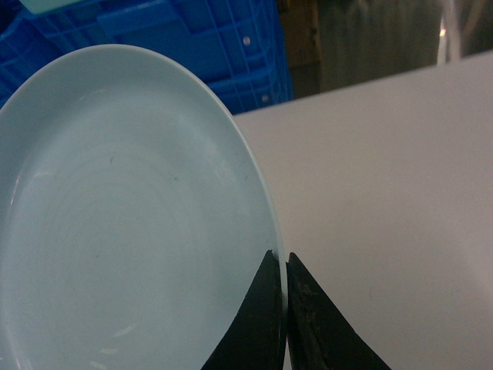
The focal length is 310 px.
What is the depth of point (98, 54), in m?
0.124
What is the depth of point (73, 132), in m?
0.150
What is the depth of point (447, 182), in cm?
35.5
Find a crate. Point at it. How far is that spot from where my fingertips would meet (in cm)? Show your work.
Where the fingertips would meet: at (279, 263), depth ≈ 10.1 cm
Crate: at (221, 38), depth ≈ 43.6 cm
Forward = object depth - fingertip depth = 43.6 - 10.1 = 33.5 cm
Right of the fingertips ≈ -5.2 cm
Down from the fingertips ≈ -24.1 cm
Straight-line distance = sqrt(forward^2 + right^2 + down^2) = sqrt(33.5^2 + (-5.2)^2 + (-24.1)^2) = 41.6 cm
